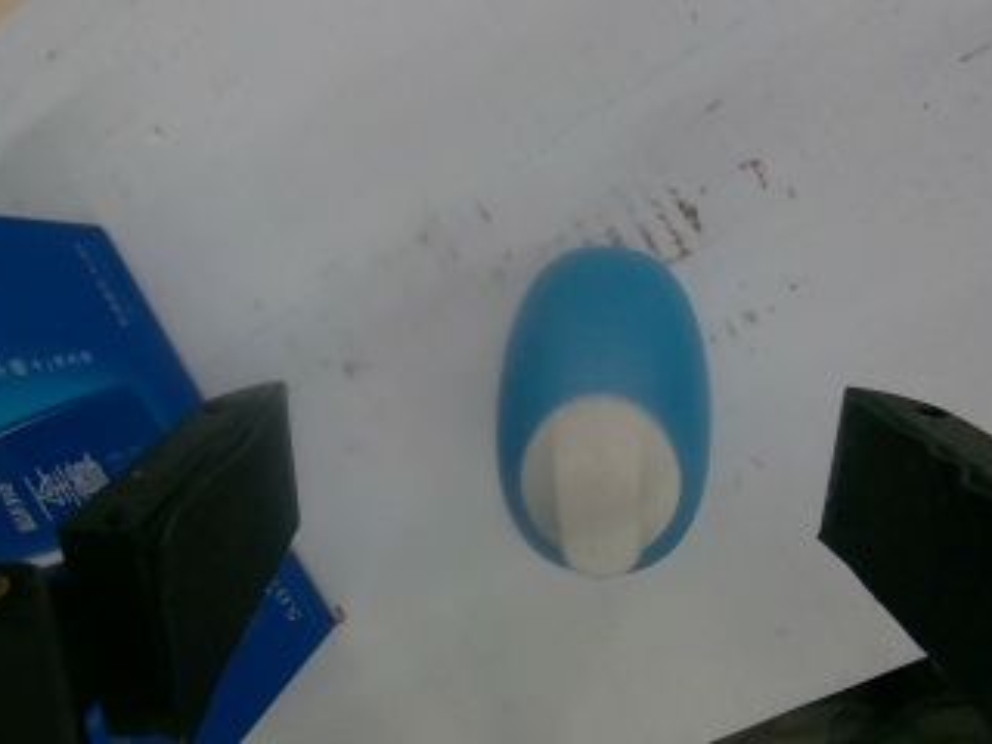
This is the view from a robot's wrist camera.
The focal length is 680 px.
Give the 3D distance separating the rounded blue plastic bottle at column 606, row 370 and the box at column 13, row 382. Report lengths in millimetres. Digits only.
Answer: 233
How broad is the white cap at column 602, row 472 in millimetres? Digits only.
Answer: 33
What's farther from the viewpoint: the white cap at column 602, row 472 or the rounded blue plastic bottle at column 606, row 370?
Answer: rounded blue plastic bottle
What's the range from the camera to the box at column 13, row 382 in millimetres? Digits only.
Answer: 255
